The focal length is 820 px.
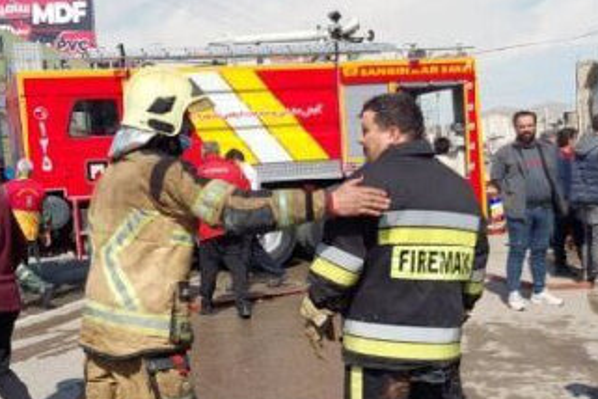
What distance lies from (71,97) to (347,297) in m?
8.04

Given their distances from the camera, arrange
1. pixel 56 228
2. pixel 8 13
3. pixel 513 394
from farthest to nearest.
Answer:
pixel 8 13
pixel 56 228
pixel 513 394

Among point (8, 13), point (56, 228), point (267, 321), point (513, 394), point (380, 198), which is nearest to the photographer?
point (380, 198)

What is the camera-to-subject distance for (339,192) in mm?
2883

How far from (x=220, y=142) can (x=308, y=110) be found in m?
1.26

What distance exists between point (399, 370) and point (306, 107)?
320 inches

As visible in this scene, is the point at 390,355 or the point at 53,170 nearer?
the point at 390,355

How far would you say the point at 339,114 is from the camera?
11.0 metres

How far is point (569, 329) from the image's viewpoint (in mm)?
7295

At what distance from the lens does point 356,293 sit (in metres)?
3.08

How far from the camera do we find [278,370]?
6.11 m

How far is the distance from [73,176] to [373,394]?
8071 millimetres

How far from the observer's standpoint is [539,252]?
331 inches

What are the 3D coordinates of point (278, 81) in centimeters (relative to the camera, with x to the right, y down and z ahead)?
(-27, -156, 1079)

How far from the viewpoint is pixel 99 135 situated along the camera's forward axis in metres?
10.4

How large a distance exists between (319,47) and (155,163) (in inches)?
344

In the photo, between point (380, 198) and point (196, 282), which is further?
point (196, 282)

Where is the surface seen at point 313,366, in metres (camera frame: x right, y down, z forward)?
(0.10, 1.24, 6.19)

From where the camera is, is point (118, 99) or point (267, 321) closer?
point (267, 321)

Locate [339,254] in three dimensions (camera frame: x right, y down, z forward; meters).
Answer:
(0.14, 0.20, 3.00)

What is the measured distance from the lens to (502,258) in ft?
38.9

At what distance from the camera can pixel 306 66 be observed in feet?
35.8

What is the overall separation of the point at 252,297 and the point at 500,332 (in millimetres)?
2876
